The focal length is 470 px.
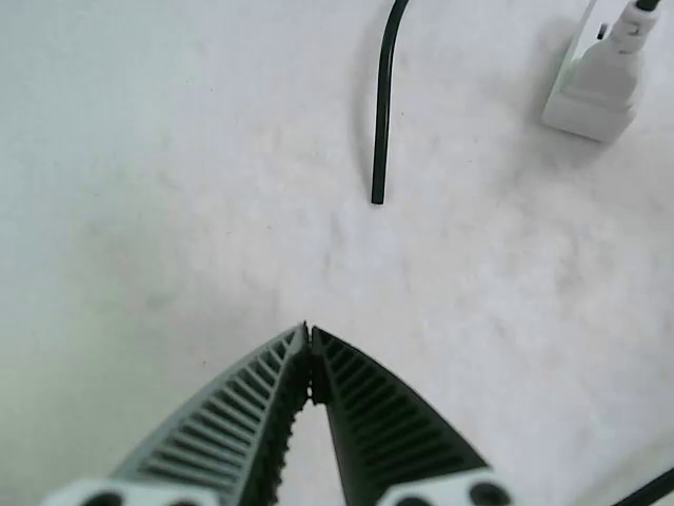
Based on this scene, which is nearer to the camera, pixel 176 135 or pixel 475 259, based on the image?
pixel 475 259

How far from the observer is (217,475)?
8.0cm

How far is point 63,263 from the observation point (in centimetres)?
21.7

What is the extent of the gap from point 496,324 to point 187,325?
0.403ft

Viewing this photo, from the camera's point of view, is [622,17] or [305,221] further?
[305,221]

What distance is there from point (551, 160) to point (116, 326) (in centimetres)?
19.1

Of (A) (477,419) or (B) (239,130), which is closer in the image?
(A) (477,419)

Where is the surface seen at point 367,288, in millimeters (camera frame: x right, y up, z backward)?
(11, -14, -187)

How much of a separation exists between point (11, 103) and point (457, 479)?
27.8 centimetres

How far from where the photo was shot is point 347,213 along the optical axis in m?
0.196

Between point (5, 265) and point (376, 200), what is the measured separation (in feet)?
0.579

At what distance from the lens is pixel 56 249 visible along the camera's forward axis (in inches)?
8.65

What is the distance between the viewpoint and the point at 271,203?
203 millimetres

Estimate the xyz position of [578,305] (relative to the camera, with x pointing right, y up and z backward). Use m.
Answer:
(0.086, -0.019, -0.170)

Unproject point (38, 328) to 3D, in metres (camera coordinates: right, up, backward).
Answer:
(-0.133, -0.033, -0.212)

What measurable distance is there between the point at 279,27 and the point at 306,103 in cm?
4.3

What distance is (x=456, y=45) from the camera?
20.3 centimetres

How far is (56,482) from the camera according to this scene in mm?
194

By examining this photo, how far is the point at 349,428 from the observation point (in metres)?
0.095

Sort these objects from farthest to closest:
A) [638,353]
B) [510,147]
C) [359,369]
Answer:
1. [510,147]
2. [638,353]
3. [359,369]

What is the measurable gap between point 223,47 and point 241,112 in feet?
0.119

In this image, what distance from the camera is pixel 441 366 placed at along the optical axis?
175 mm

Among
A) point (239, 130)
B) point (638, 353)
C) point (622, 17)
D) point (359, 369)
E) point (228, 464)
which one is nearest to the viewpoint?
point (228, 464)
